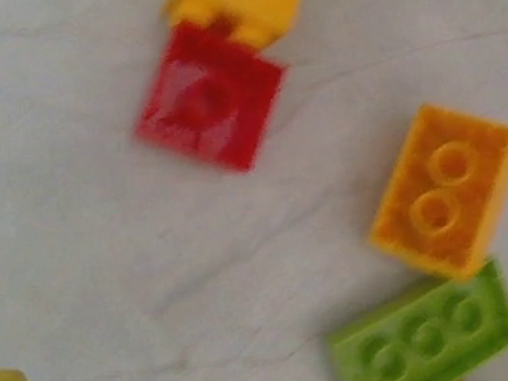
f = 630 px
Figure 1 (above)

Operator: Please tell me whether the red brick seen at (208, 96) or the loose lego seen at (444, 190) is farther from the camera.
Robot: The loose lego
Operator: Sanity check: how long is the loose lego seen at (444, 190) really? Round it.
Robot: Around 5 cm
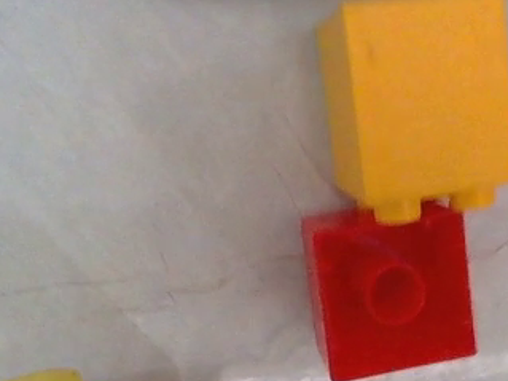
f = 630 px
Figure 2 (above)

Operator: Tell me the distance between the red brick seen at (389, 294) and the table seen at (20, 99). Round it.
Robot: Around 9 cm
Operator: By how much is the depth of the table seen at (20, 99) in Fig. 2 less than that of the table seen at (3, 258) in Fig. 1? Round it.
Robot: 3 cm
